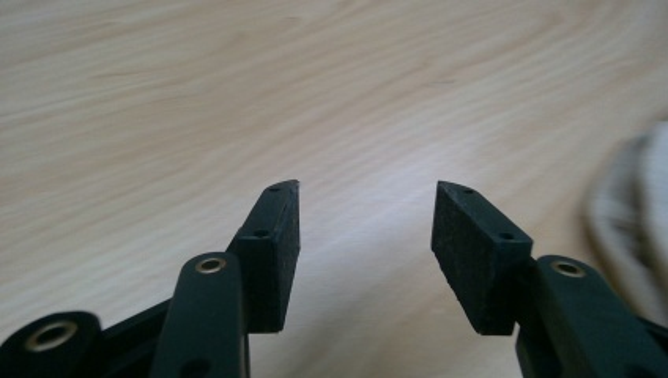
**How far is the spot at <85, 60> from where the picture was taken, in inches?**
8.6in

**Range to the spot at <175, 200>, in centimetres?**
16.3cm

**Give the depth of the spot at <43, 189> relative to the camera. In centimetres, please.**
16.4cm

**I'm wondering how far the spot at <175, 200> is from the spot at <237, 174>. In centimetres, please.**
3.1cm

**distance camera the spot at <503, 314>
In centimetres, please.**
7.5cm

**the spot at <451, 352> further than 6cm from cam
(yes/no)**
yes

